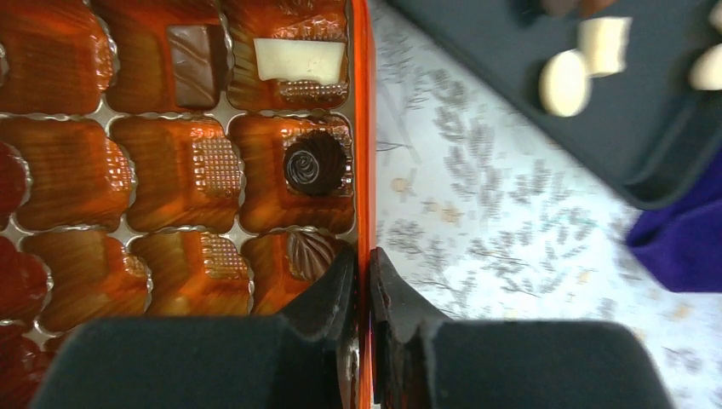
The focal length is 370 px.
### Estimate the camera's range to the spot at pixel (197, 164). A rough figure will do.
7 inches

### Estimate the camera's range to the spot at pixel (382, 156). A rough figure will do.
9 inches

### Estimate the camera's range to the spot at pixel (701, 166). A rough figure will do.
10 inches

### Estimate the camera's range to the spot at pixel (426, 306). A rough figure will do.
3 inches

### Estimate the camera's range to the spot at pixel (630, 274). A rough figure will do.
12 inches

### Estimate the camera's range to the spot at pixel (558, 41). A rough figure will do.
9 inches

